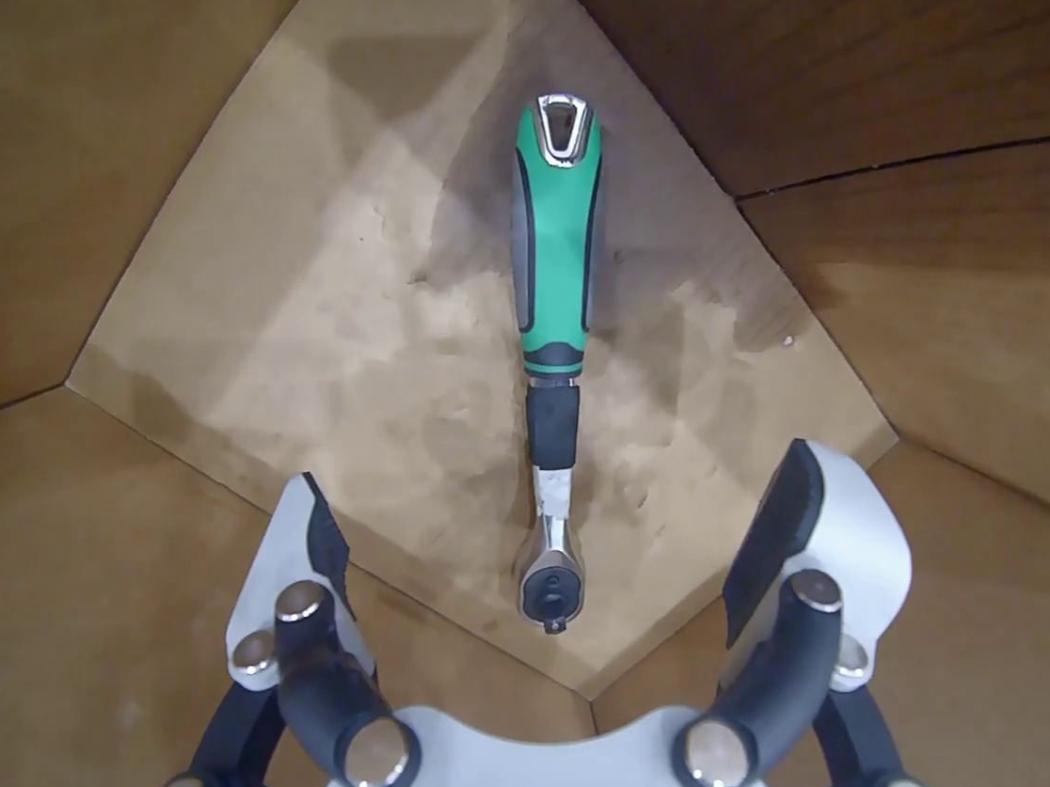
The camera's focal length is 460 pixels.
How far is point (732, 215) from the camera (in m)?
0.168
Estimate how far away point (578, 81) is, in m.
0.145
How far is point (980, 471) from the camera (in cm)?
17.9
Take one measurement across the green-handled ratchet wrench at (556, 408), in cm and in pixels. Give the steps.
Physical span ≈ 20.2 cm
Edges: (556, 93), (556, 633)
Span in pixels = 633 - 93 = 540 px
